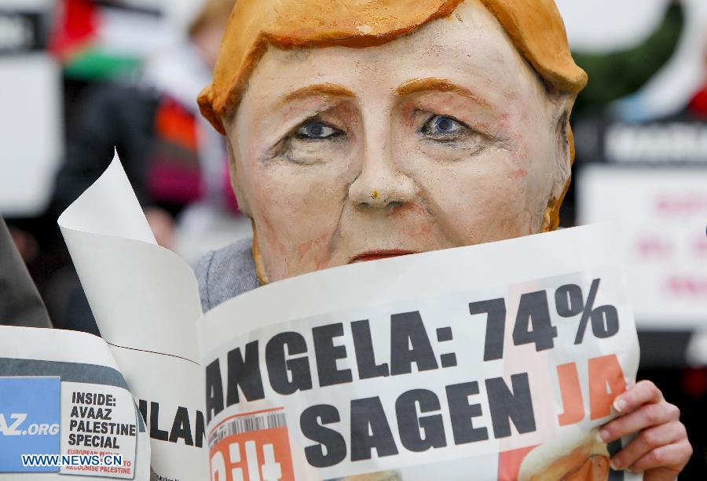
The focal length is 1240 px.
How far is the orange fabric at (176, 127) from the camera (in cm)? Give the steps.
Opposite edges: (164, 99), (195, 149)
Physical size ≈ 18.8 cm
Apparent size = √((195 − 164)² + (149 − 99)²) = 59 px
Distance = focal length × physical size / apparent size = 1240 × 18.8 / 59 = 395.1 cm
